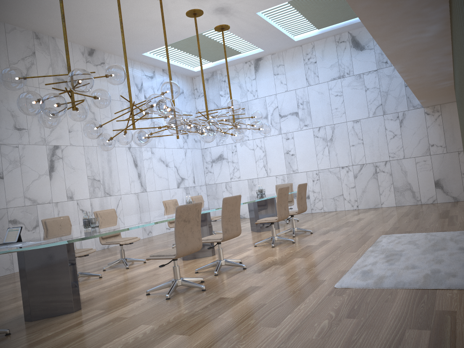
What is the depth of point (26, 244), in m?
3.785
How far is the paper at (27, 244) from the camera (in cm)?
378.6
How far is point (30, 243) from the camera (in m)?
3.785
